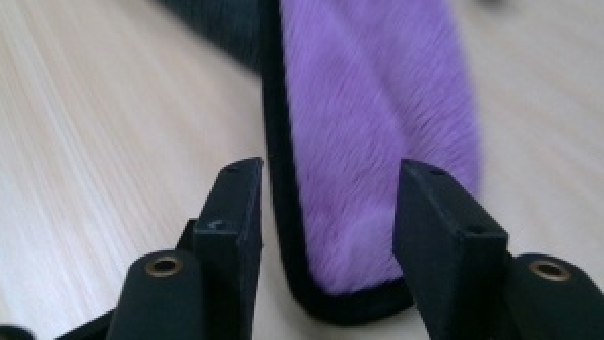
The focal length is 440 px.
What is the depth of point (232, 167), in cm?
9.5
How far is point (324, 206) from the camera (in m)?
0.131
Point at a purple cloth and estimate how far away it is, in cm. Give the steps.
Pixel: (377, 84)
Edges: (288, 108), (468, 88)
Span in pixels = sqrt((468 - 288)^2 + (108 - 88)^2) = 181 px
Physical span ≈ 6.7 cm
Depth = focal length * physical span / span in pixels = 440 * 6.7 / 181 = 16.3 cm
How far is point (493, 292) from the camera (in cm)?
7.1
